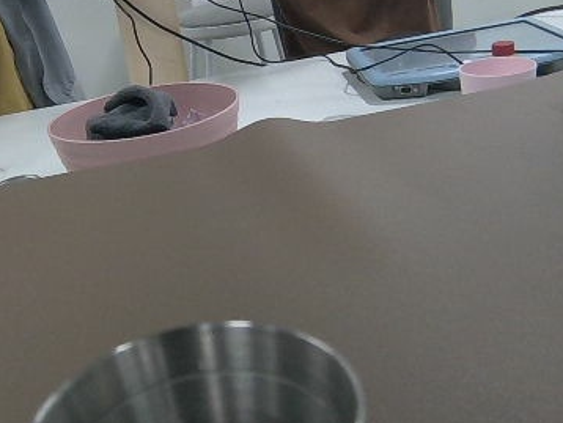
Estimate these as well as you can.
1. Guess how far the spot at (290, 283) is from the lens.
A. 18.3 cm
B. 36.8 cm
B. 36.8 cm
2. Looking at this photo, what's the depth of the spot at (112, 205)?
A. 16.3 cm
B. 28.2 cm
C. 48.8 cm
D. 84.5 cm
C. 48.8 cm
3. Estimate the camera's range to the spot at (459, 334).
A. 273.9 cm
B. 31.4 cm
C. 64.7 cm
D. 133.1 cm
B. 31.4 cm
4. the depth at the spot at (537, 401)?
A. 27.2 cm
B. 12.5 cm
A. 27.2 cm
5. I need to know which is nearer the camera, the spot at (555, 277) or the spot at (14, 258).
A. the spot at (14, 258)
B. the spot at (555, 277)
B. the spot at (555, 277)
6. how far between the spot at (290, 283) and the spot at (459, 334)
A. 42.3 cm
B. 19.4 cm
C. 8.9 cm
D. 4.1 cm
C. 8.9 cm
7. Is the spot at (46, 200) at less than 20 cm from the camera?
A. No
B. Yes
A. No
